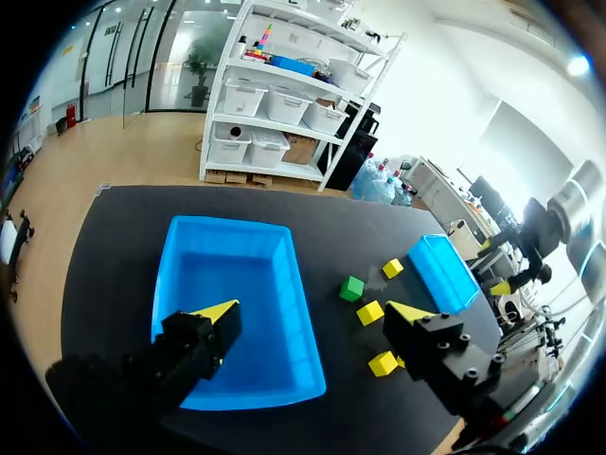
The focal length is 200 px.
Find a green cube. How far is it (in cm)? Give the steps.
Position in the image: (352, 288)
Edge pixels: (346, 300), (357, 279)
Span in pixels = √((357 - 346)² + (300 - 279)²) = 24 px
Actual span ≈ 4.1 cm
Distance = focal length · actual span / span in pixels = 200 · 4.1 / 24 = 34.2 cm
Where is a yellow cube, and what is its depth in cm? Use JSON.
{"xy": [371, 312], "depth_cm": 29.8}
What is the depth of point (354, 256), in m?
0.42
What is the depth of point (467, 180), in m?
2.46
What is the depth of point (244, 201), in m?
0.39
